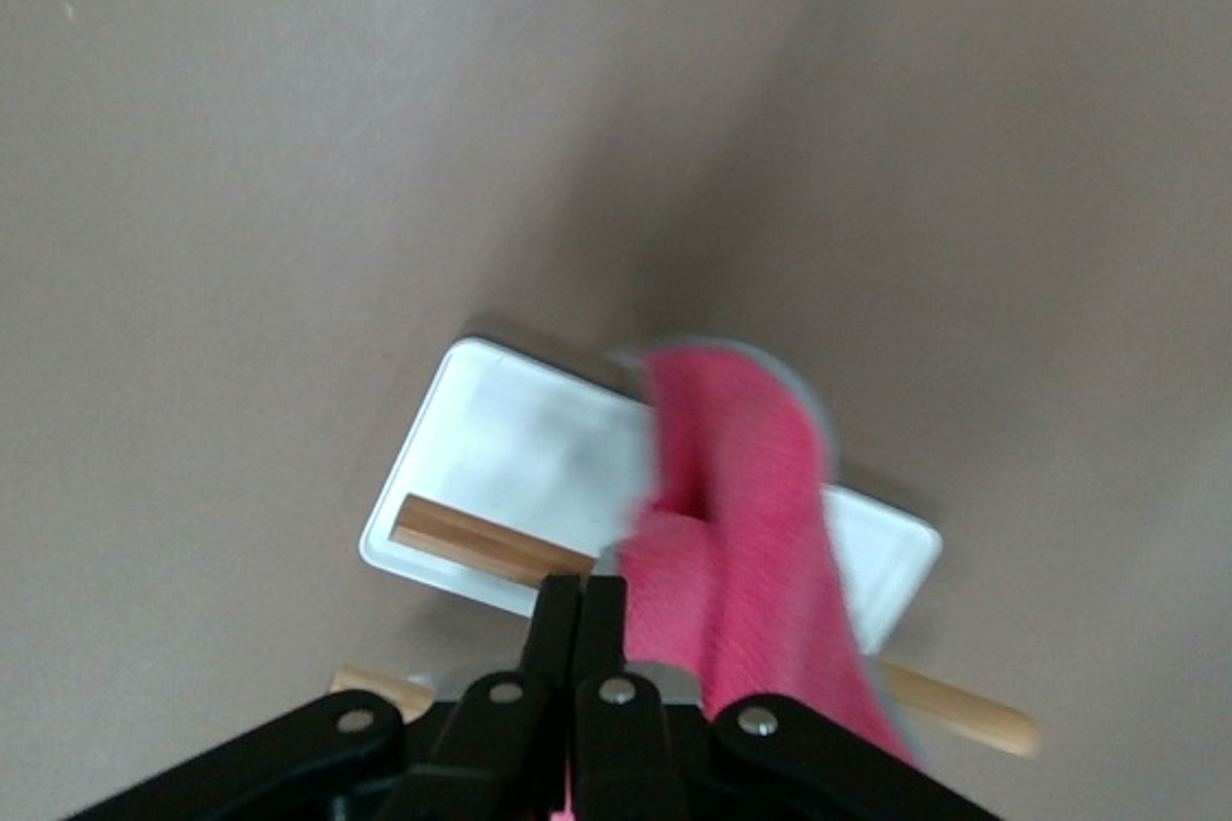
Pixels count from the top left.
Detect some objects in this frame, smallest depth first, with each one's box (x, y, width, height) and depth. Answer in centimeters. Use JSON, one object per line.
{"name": "wooden stick", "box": [393, 494, 646, 263], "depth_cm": 24.8}
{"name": "white rectangular tray", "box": [360, 338, 580, 314], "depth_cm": 34.6}

